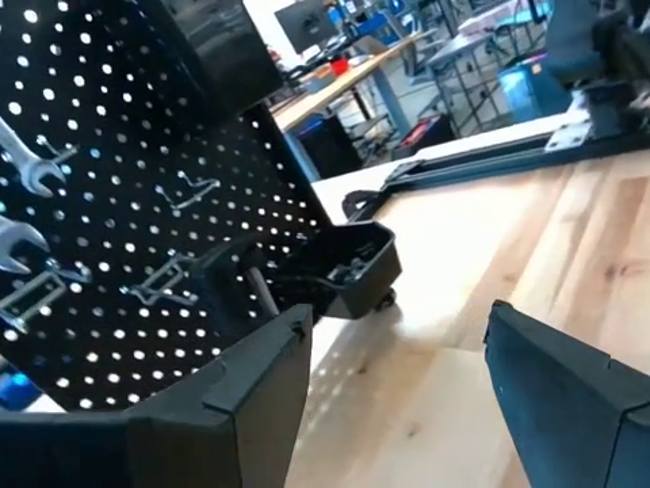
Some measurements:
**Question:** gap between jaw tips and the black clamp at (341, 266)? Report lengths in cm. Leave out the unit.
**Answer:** 38.7

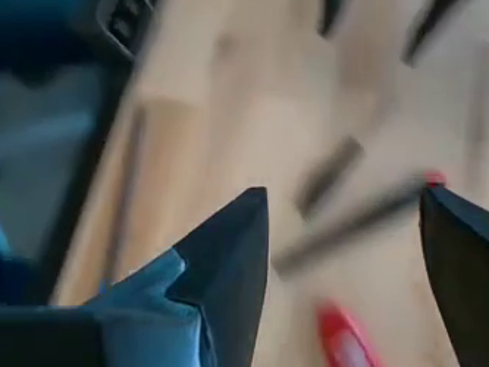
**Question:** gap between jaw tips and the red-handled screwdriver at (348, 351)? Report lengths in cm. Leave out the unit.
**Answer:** 16.9

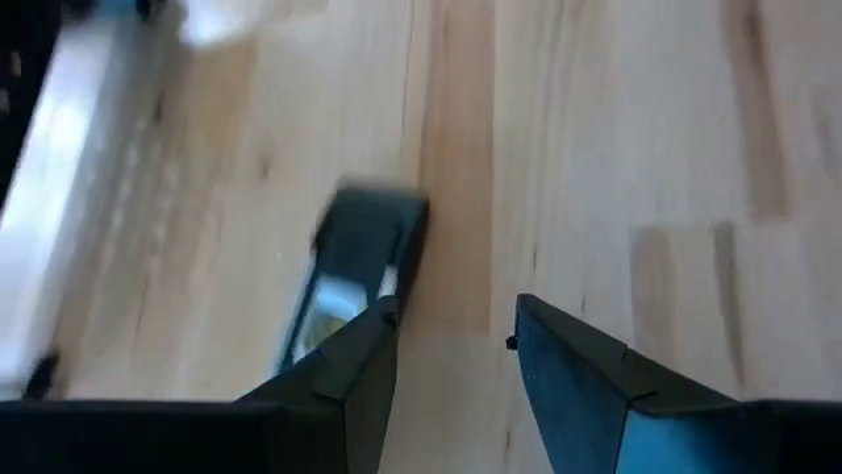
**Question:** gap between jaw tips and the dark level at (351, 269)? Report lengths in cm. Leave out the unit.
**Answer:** 5.6

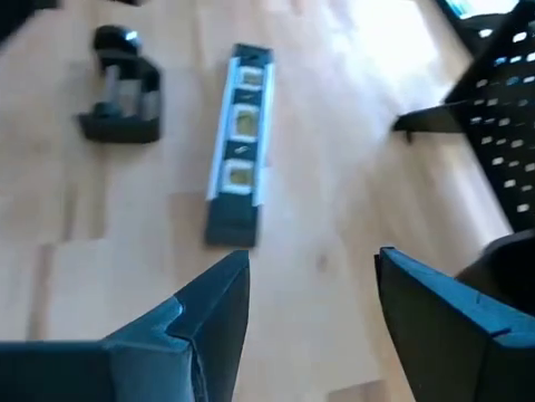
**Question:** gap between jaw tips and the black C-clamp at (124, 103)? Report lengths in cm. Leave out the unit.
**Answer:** 25.3

